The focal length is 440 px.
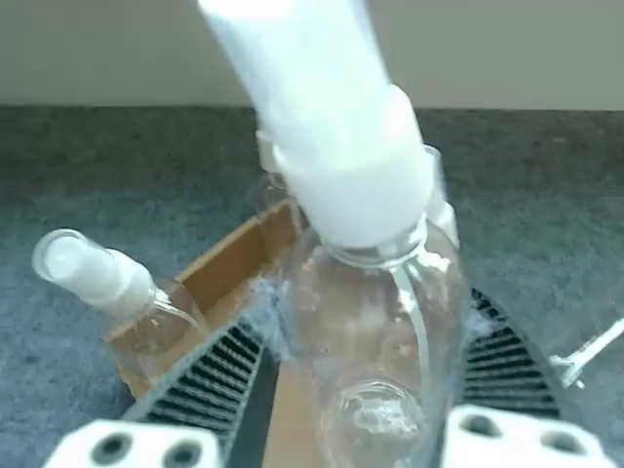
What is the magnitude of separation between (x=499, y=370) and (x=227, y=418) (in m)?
0.053

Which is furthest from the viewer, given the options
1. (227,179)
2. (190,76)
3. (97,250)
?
(190,76)

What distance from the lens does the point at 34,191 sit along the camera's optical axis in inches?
14.66

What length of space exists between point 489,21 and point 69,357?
1.242 feet

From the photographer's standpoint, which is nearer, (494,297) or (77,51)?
(494,297)

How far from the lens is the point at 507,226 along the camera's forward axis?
0.316 metres

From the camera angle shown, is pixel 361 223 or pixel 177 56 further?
pixel 177 56

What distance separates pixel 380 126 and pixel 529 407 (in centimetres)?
5.4

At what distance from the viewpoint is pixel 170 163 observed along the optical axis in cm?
38.2

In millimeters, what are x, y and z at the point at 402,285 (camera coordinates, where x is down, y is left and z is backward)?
(10, -18, -86)

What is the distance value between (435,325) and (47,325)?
0.946 feet

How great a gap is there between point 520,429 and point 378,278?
33mm

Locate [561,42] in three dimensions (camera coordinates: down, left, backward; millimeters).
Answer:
(-148, -194, -342)

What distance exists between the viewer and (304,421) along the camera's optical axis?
0.795ft

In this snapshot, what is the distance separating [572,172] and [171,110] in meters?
0.356

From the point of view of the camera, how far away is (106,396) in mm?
261

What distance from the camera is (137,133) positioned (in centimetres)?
41.1

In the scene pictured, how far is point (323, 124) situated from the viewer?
0.062 meters

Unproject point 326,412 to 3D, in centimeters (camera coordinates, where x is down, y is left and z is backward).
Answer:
(4.7, -0.4, -11.5)

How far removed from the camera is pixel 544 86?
0.372m

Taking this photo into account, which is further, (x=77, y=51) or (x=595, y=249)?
(x=77, y=51)

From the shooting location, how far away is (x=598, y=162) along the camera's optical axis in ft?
1.137

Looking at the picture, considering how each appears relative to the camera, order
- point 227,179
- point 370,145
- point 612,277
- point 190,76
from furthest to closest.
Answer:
point 190,76
point 227,179
point 612,277
point 370,145
